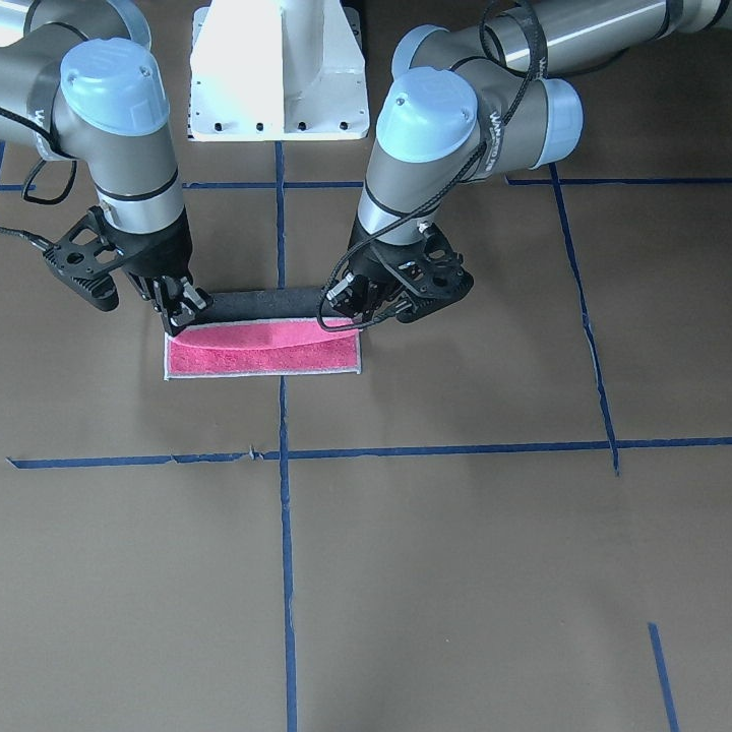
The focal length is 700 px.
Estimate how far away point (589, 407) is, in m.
0.88
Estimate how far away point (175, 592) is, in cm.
76.8
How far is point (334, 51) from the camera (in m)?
1.05
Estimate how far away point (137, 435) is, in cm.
83.7
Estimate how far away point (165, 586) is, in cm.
76.9
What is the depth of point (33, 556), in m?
0.78
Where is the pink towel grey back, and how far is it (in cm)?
(243, 333), 87.1 cm
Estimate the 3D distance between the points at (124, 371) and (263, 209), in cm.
29.6
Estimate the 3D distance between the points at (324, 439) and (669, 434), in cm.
42.6
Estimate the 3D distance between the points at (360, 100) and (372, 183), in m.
0.48
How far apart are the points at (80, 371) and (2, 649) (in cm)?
32.1
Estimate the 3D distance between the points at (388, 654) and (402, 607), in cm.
5.0
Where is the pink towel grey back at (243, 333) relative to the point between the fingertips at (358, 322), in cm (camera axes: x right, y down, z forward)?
-14.2, 1.3, 1.2
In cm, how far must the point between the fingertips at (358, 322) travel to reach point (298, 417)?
13.7
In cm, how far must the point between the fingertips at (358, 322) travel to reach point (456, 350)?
13.9
